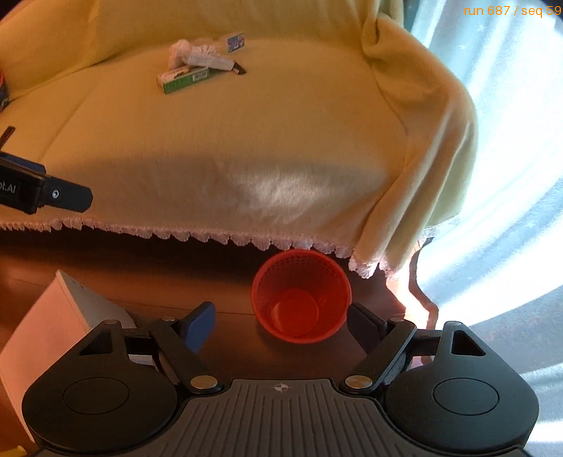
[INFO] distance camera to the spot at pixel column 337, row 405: 4.0 cm
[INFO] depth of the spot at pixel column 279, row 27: 58.8 cm
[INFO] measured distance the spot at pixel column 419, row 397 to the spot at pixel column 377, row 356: 2.3 cm
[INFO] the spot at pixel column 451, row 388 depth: 3.7 cm
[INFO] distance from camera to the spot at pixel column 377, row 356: 6.0 cm
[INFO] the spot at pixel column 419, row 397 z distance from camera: 3.7 cm
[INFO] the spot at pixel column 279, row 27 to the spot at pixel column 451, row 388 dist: 91.0 cm
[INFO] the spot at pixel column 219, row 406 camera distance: 3.8 cm
